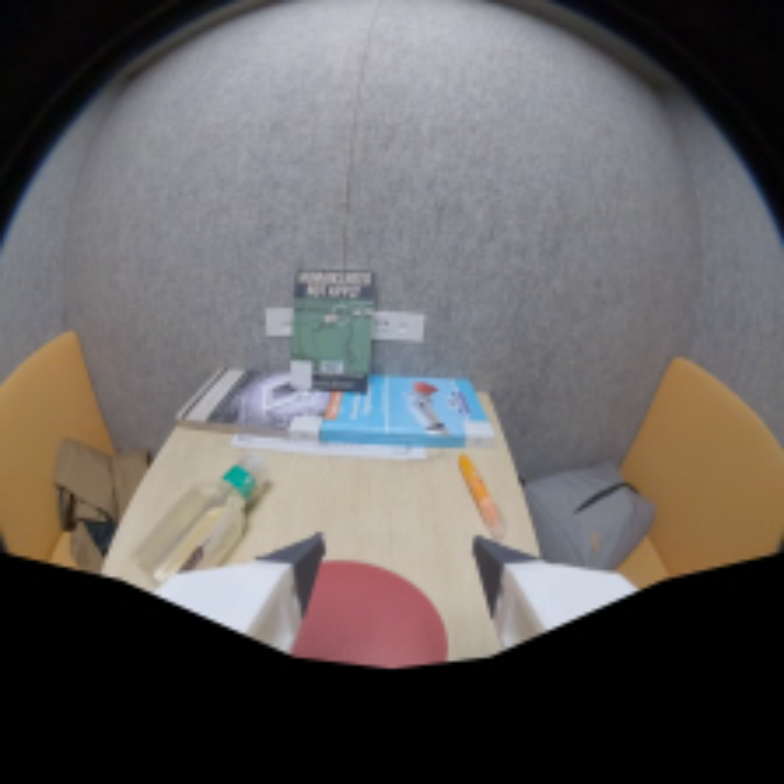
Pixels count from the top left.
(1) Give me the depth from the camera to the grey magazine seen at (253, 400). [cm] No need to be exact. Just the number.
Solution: 48
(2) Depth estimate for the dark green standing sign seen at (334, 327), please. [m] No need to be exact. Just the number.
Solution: 0.50
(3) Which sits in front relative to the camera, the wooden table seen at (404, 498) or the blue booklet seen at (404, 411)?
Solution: wooden table
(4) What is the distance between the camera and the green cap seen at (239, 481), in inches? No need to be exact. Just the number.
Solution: 11
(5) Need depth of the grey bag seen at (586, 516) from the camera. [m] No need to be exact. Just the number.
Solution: 0.46
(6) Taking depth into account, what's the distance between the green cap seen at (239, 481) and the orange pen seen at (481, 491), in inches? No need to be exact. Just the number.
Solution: 11
